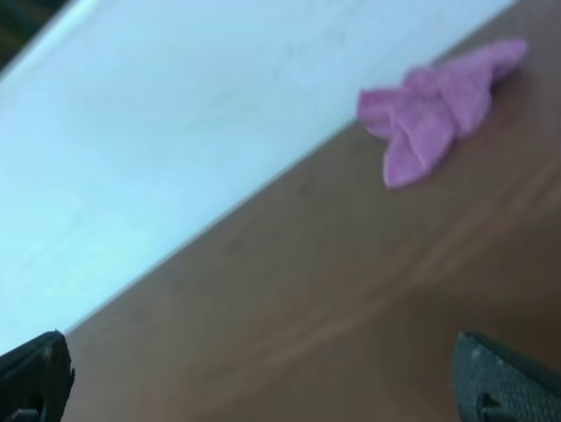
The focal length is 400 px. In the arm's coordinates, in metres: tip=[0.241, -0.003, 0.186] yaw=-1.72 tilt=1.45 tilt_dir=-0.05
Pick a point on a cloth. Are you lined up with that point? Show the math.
Cloth: at (424, 113)
Where the gripper would land if it went straight down: below the image
Gap right in the image ≈ 0.106 m
Gap up in the image ≈ 0.376 m
Image right, in the arm's axes = (cos(yaw), sin(yaw)) = (cos(-1.72), sin(-1.72)) = (-0.149, -0.989)
Image up, in the arm's axes = (-sin(yaw), cos(yaw)) = (0.989, -0.149)
Move = gap right * image right + gap up * image up = 0.106 * (-0.149, -0.989) + 0.376 * (0.989, -0.149) = (0.356, -0.161) m
Goal = tip + move = (0.241, -0.003) + (0.356, -0.161) = (0.597, -0.164) m
Length of the move = sqrt(0.356^2 + (-0.161)^2) = 0.391 m
Lined up (within 0.02 m)? 0.391 >= 0.02, so no
